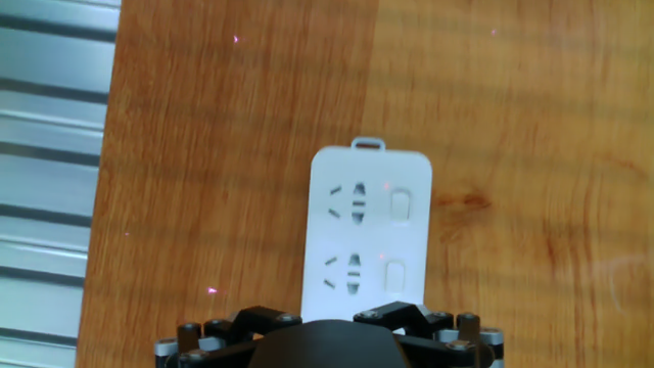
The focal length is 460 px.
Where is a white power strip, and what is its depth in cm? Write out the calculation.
Location: (371, 182)
Opposite edges: (307, 227), (428, 235)
Span in pixels = sqrt((428 - 307)^2 + (235 - 227)^2) = 121 px
Real span: about 7.3 cm
Distance from the camera = focal length * real span / span in pixels = 460 * 7.3 / 121 = 27.8 cm
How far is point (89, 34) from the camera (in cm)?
29.9
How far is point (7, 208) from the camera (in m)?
0.300
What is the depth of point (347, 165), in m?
0.276
